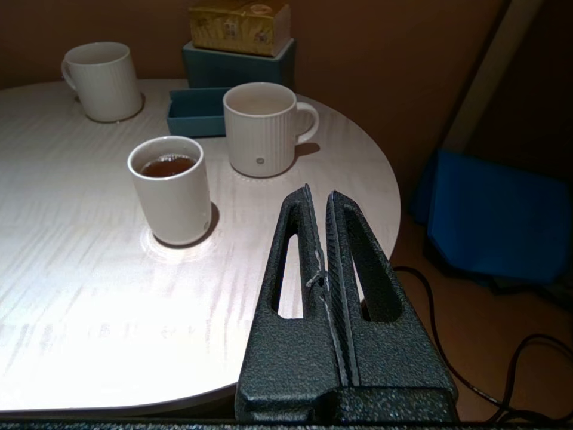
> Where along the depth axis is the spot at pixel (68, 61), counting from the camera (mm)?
The camera is 583 millimeters from the spot at pixel (68, 61).
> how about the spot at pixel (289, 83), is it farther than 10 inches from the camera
yes
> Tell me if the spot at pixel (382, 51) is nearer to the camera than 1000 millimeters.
yes
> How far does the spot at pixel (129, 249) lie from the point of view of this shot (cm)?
About 43.9 centimeters.
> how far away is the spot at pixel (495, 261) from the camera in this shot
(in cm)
73.6 centimeters, roughly.
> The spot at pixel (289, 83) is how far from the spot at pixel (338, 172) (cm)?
roughly 23.9 centimeters
